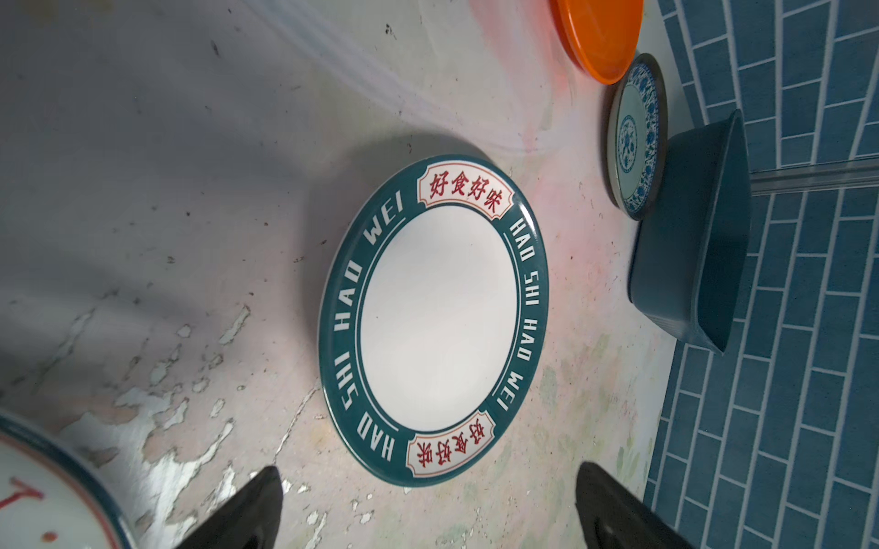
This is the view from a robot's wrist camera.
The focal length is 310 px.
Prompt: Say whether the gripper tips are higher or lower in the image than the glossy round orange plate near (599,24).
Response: In the image, the gripper tips appear lower than the glossy round orange plate near (599,24).

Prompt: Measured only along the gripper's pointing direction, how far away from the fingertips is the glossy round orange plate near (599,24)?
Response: 0.267 meters.

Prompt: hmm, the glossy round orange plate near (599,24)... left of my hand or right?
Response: I'm going with right.

